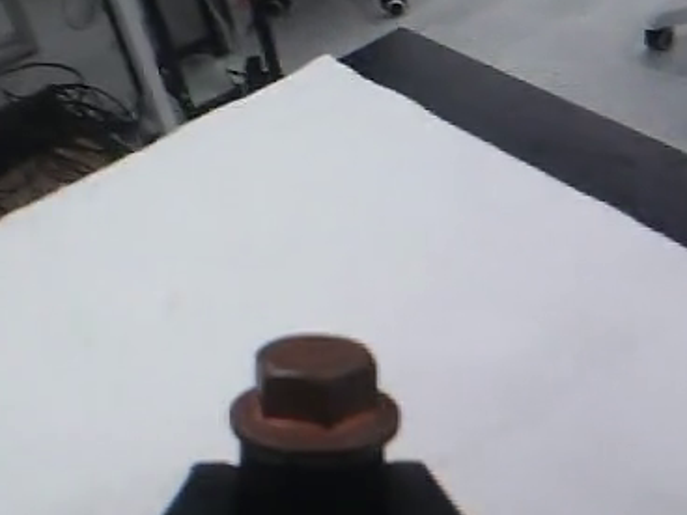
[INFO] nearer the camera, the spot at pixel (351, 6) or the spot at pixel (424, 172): the spot at pixel (424, 172)
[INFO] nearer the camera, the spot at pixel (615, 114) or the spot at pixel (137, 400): the spot at pixel (137, 400)
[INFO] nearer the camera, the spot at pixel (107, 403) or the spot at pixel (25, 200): the spot at pixel (107, 403)
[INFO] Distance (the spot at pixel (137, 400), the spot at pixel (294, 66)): 1.79 meters
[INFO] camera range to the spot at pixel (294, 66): 2.20 meters
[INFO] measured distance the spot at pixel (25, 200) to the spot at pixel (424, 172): 1.31 meters
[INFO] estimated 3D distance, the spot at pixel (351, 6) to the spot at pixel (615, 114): 0.88 meters
